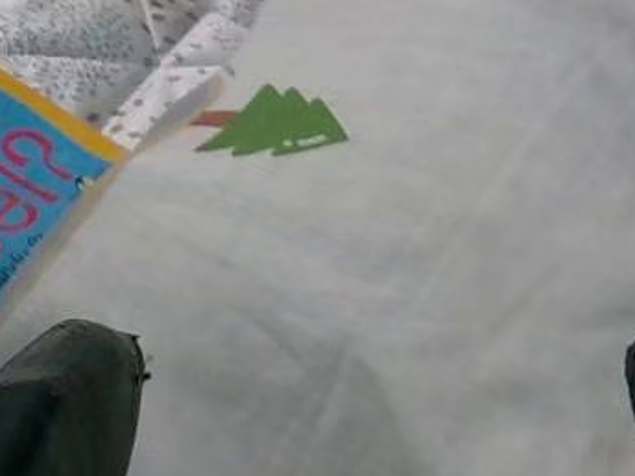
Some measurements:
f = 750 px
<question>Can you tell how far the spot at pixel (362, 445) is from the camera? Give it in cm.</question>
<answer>20.0 centimeters.</answer>
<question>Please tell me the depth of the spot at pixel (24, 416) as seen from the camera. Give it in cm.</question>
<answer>6.9 centimeters.</answer>
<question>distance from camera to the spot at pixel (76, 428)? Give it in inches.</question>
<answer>3.0 inches.</answer>
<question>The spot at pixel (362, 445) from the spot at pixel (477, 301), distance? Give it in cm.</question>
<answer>5.0 centimeters.</answer>
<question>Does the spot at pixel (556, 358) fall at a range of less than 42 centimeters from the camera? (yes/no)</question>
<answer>Yes.</answer>
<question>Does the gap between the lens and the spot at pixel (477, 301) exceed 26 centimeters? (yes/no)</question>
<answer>No.</answer>
